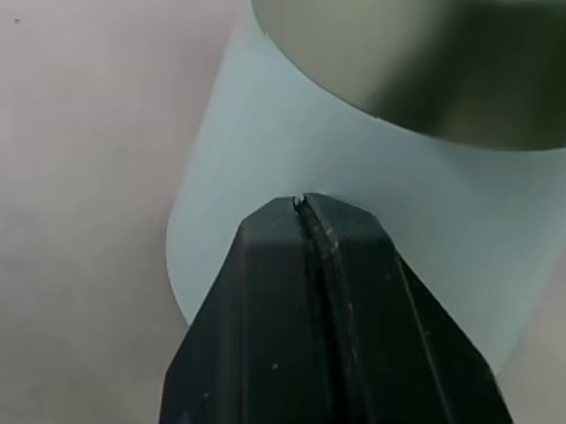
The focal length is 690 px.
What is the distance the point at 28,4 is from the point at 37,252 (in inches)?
4.17

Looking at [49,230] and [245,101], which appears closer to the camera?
[245,101]

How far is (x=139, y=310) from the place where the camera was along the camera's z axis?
134 millimetres

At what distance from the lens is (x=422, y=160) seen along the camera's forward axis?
95mm

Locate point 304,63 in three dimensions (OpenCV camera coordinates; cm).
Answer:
(0.3, -2.1, 9.5)

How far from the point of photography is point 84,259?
140 mm

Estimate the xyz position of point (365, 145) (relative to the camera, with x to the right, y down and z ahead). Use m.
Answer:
(0.011, -0.010, 0.095)

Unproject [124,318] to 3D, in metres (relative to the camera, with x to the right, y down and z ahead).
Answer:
(-0.031, 0.020, 0.132)

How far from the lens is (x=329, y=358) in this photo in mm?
65

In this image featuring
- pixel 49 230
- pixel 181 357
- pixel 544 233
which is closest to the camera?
pixel 181 357

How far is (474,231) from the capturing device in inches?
4.02

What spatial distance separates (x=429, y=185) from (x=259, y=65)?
0.103 ft

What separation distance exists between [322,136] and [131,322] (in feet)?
0.191

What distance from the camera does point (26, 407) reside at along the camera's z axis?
0.115m

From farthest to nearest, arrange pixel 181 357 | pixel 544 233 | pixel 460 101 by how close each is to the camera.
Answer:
pixel 544 233 > pixel 460 101 > pixel 181 357

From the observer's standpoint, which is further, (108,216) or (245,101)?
(108,216)

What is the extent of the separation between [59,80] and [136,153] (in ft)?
0.119

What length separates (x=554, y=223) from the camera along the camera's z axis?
0.110 metres

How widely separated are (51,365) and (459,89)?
84 mm

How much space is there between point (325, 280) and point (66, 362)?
6.5 cm

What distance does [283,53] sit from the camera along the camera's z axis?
0.320ft

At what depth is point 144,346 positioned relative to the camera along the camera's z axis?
128 mm

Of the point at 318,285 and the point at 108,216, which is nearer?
the point at 318,285
